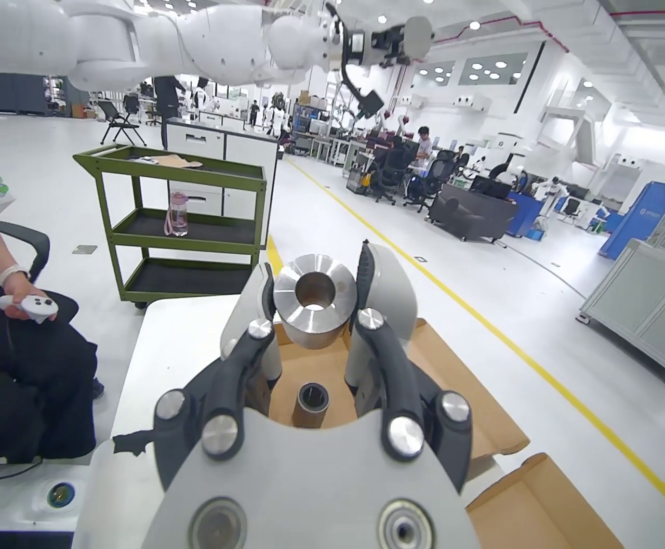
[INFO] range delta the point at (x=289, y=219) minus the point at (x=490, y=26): -4 feet
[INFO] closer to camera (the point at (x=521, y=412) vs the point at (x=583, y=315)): the point at (x=521, y=412)
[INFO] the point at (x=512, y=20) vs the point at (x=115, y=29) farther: the point at (x=512, y=20)
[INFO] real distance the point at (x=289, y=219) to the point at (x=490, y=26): 17 feet
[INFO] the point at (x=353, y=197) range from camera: 12 feet
